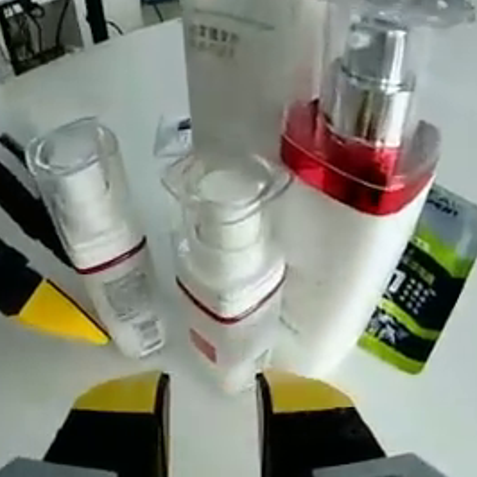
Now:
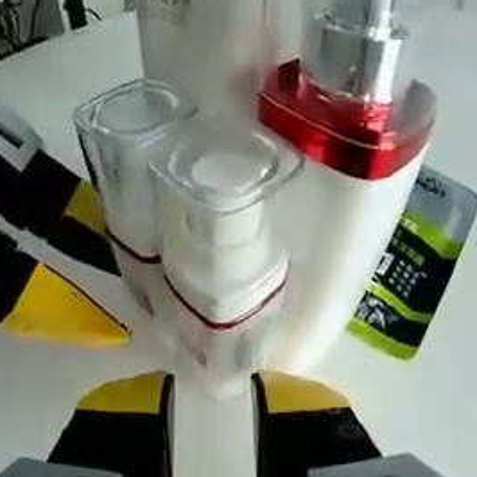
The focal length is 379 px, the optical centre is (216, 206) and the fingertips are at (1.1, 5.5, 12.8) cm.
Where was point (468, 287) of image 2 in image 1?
out of view
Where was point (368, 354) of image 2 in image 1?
[377, 367]
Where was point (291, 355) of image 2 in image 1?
[302, 363]
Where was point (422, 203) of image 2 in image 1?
[434, 222]
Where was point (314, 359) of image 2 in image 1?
[325, 369]
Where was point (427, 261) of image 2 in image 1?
[437, 280]
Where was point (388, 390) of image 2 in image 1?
[396, 400]
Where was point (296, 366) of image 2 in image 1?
[305, 371]
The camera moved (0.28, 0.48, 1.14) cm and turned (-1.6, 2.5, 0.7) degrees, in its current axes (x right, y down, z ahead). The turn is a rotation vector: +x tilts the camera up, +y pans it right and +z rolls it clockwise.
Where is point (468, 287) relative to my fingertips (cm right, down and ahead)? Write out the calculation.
Match in image 1: out of view, so can't triangulate
Depth by eye ~ 18.1 cm
Right of the camera ~ 14.7 cm
Down from the camera ~ 4.8 cm
Offset = (right, down, depth) - fingertips = (14.7, 4.8, 18.1) - (1.1, 5.5, 12.8) = (13.6, -0.7, 5.3) cm
Between the fingers? no
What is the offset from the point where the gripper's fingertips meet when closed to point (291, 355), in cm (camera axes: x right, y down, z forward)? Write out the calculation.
Match in image 1: (302, 363)
Lens distortion: too large to triangulate
Depth by eye ~ 13.7 cm
Right of the camera ~ 2.9 cm
Down from the camera ~ 5.8 cm
Offset = (right, down, depth) - fingertips = (2.9, 5.8, 13.7) - (1.1, 5.5, 12.8) = (1.8, 0.3, 0.9) cm
Between the fingers? maybe
